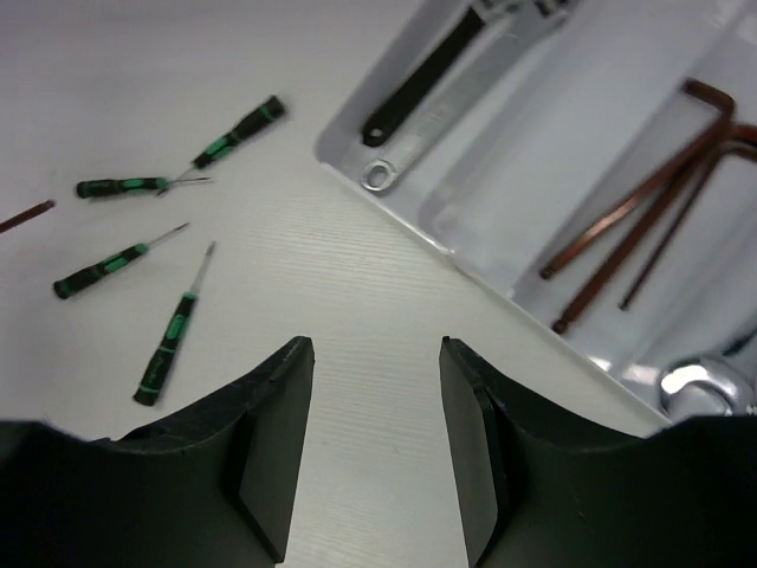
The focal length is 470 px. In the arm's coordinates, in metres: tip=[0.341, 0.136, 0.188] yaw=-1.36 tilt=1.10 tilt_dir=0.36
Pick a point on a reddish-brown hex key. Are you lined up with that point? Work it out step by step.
Reddish-brown hex key: pixel (698, 89)
Going straight down, the gripper lands at: (453, 368)
Offset right in the picture ≈ 0.166 m
Offset up in the picture ≈ 0.173 m
Picture right, in the arm's axes = (cos(yaw), sin(yaw)) = (cos(-1.36), sin(-1.36)) = (0.209, -0.978)
Picture up, in the arm's axes = (-sin(yaw), cos(yaw)) = (0.978, 0.209)
Move = offset right × picture right + offset up × picture up = 0.166 × (0.209, -0.978) + 0.173 × (0.978, 0.209) = (0.204, -0.126) m
Goal = tip + move = (0.341, 0.136) + (0.204, -0.126) = (0.545, 0.010) m
Length of the move = √(0.204² + (-0.126)²) = 0.240 m
Lined up (within 0.02 m)? 0.240 ≥ 0.02, so no
